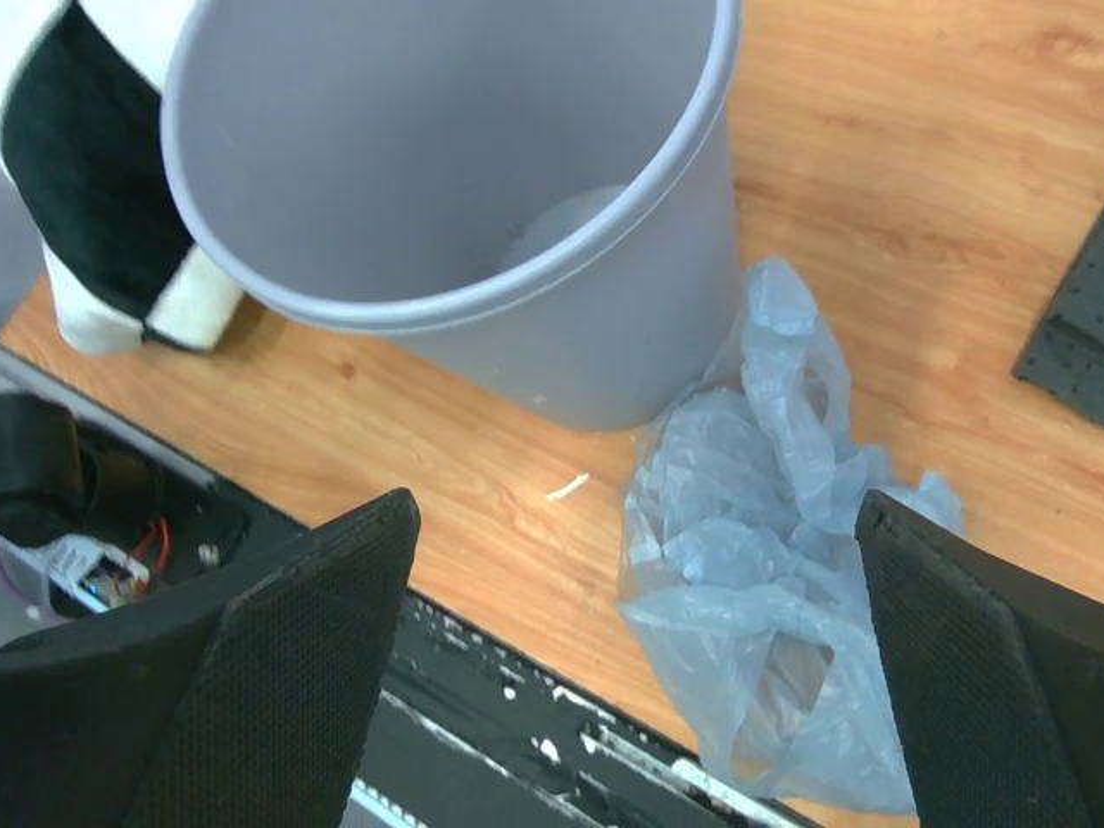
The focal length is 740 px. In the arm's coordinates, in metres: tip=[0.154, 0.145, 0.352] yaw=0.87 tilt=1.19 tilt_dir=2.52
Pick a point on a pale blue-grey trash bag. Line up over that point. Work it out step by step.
Pale blue-grey trash bag: at (744, 599)
Going straight down, the gripper lands at: (747, 588)
Offset right in the image: about -0.001 m
Offset up in the image: about -0.005 m
Image right, in the arm's axes = (cos(yaw), sin(yaw)) = (cos(0.87), sin(0.87)) = (0.645, 0.764)
Image up, in the arm's axes = (-sin(yaw), cos(yaw)) = (-0.764, 0.645)
Move = offset right * image right + offset up * image up = -0.001 * (0.645, 0.764) + (-0.005) * (-0.764, 0.645) = (0.003, -0.004) m
Target = tip + move = (0.154, 0.145) + (0.003, -0.004) = (0.157, 0.141) m
Distance to move = sqrt(0.003^2 + (-0.004)^2) = 0.005 m
Already lined up (within 0.02 m)? 0.005 < 0.02, so yes
